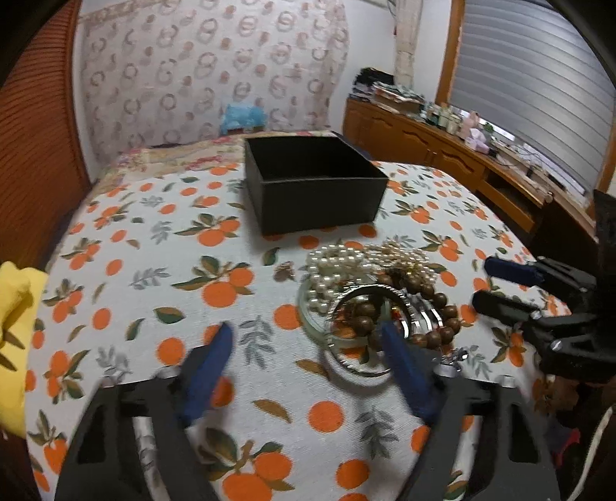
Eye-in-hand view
Question: Need depth of the surface at 222,102 from the camera.
Answer: 61.7 inches

Question: Estimate how far the surface at 300,265 lies from the surface at 169,327 in the physical scene.
Answer: 4.6 inches

Question: What distance separates the surface at 410,326 from the camera?
Answer: 5.6 inches

Question: Which one is deeper in the image, the surface at 436,108 or the surface at 169,327?
Answer: the surface at 436,108

Question: In the actual world, the surface at 436,108 is how far from the surface at 410,326?
Answer: 80.4 inches

Question: Let me know the depth of the surface at 481,412.
Answer: 2.2 inches

